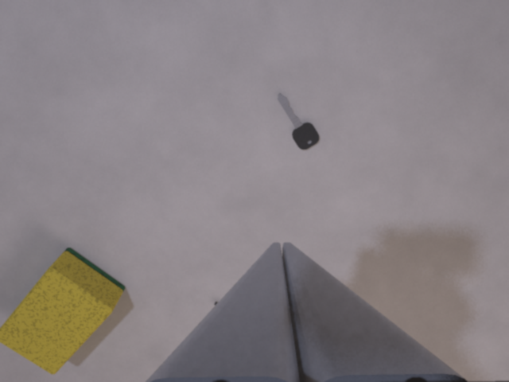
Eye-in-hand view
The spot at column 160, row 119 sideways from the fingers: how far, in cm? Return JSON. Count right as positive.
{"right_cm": -8.4}
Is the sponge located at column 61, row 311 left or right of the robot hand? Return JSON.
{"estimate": "left"}
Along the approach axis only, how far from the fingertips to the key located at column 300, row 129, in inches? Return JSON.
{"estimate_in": 9.3}
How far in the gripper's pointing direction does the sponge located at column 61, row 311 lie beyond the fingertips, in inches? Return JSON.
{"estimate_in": 8.1}
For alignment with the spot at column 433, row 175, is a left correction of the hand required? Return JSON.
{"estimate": false}
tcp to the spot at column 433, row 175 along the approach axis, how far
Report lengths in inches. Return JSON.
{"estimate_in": 9.1}
